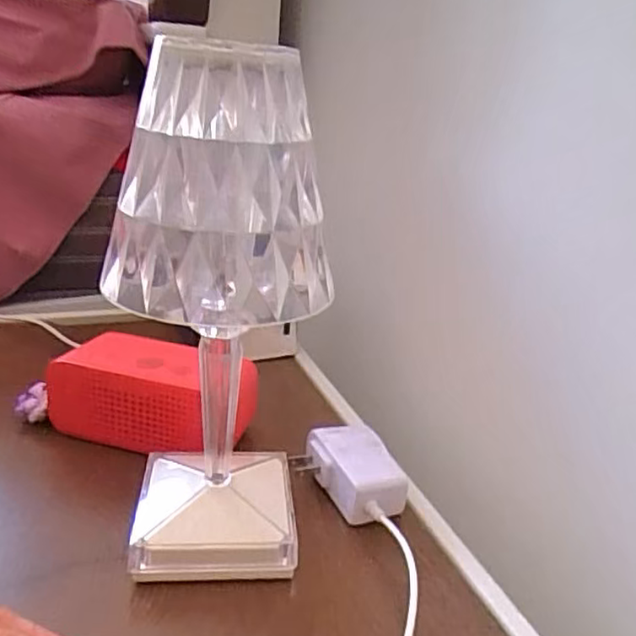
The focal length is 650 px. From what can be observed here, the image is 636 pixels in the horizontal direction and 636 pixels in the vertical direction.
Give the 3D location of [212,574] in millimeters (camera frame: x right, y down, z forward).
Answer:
(-55, 133, 336)

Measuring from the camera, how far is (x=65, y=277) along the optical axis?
2.420 ft

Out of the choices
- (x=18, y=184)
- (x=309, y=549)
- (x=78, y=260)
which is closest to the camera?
(x=309, y=549)

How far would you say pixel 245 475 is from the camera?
377mm

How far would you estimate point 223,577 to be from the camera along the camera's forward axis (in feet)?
1.10

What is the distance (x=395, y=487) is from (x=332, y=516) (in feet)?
0.14

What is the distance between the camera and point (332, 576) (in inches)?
13.96

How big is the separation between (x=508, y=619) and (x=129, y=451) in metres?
0.26

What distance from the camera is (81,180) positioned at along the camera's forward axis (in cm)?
68.8

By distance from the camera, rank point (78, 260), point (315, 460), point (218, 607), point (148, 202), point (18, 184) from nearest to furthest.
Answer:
1. point (148, 202)
2. point (218, 607)
3. point (315, 460)
4. point (18, 184)
5. point (78, 260)

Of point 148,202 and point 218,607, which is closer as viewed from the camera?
point 148,202

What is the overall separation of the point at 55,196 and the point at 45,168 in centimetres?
3.0

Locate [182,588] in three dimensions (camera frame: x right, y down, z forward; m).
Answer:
(-0.070, 0.140, 0.336)

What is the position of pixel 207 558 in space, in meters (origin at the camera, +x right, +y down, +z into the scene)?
(-0.057, 0.124, 0.333)

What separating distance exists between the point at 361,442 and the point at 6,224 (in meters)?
0.46

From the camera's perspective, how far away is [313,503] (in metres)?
0.40

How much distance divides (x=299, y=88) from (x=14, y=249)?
18.68 inches

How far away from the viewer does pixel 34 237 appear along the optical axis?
2.209ft

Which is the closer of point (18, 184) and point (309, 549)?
point (309, 549)

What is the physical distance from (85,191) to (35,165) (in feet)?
0.18

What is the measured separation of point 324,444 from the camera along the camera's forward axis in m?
0.42

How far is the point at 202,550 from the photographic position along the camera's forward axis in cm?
33.3

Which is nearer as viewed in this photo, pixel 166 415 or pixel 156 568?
pixel 156 568
